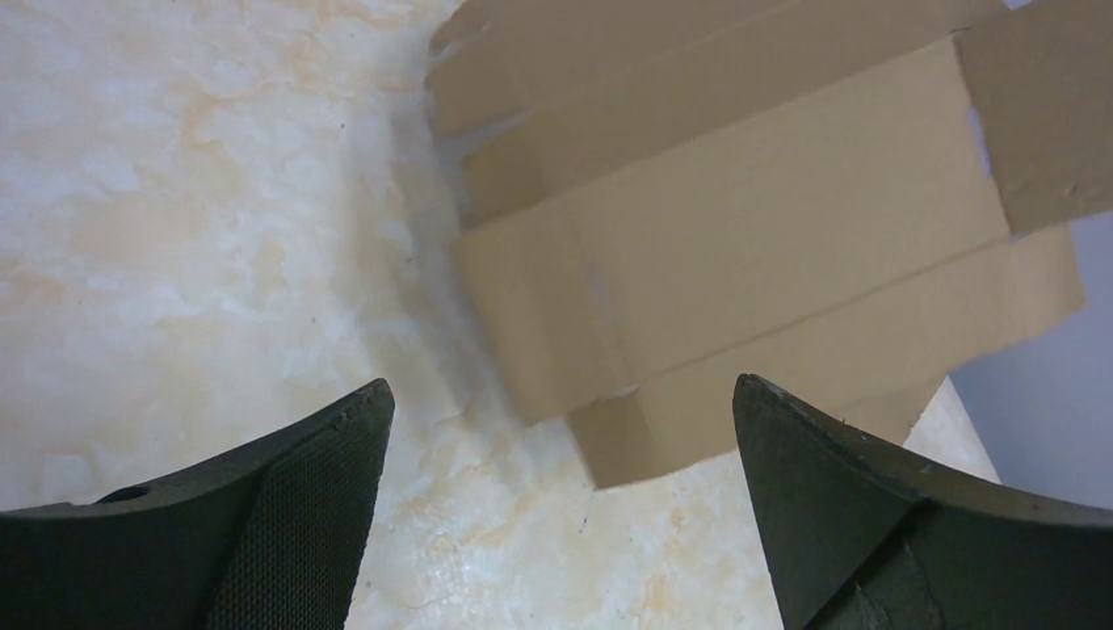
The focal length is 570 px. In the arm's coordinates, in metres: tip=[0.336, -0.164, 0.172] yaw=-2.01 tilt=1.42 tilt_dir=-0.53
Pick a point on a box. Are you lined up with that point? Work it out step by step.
Box: at (767, 187)
Going straight down, the gripper lands at: (382, 497)
Offset right in the picture ~ 0.093 m
Offset up in the picture ~ 0.109 m
Picture right, in the arm's axes = (cos(yaw), sin(yaw)) = (cos(-2.01), sin(-2.01)) = (-0.425, -0.905)
Picture up, in the arm's axes = (-sin(yaw), cos(yaw)) = (0.905, -0.425)
Move = offset right * picture right + offset up * picture up = 0.093 * (-0.425, -0.905) + 0.109 * (0.905, -0.425) = (0.059, -0.130) m
Target = tip + move = (0.336, -0.164) + (0.059, -0.130) = (0.395, -0.294) m
Length of the move = sqrt(0.059**2 + (-0.130)**2) = 0.143 m
Lined up (within 0.02 m)? 0.143 >= 0.02, so no
